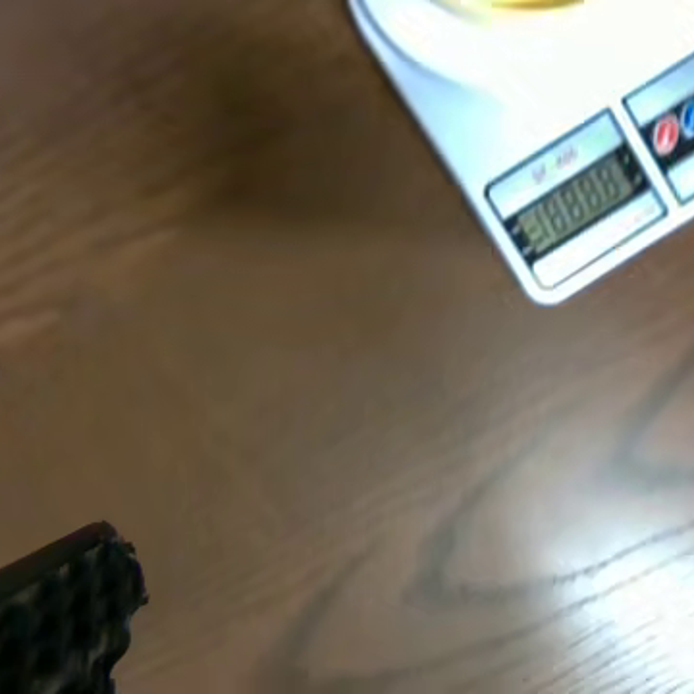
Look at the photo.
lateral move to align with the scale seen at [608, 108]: Right by 7.6 cm.
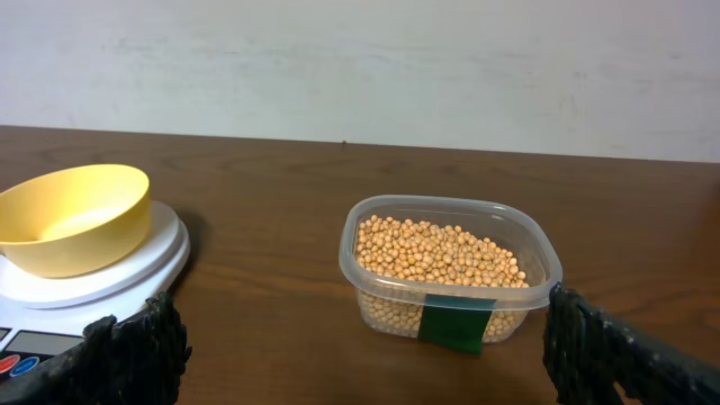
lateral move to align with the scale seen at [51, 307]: Left by 23.1 cm.
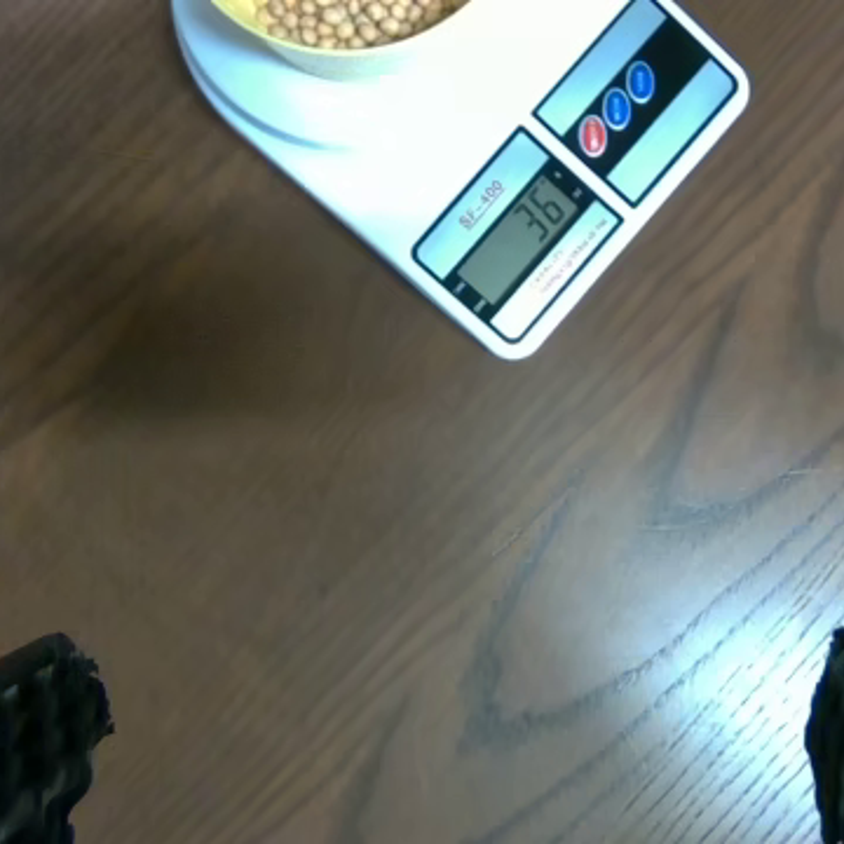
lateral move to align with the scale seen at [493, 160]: Right by 1.2 cm.
